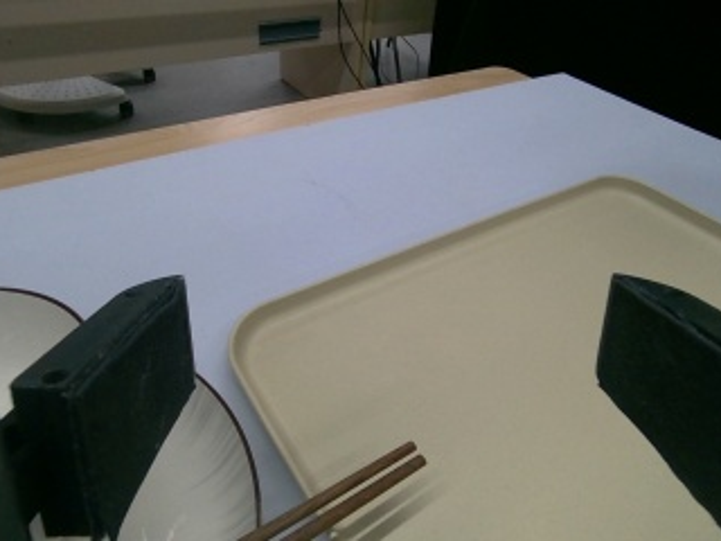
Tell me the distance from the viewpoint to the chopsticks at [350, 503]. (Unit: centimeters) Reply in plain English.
17.8 cm.
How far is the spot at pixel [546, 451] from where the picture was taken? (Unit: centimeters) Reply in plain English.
It's 23.2 cm away.
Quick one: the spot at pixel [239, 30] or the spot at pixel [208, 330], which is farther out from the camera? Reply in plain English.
The spot at pixel [239, 30] sits farther back.
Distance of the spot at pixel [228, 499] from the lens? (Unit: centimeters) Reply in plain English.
18.8 cm, roughly.
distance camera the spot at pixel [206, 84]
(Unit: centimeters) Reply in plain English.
I'd say 196.7 cm.
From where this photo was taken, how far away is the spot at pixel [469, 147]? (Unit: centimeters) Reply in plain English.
Around 46.8 cm.
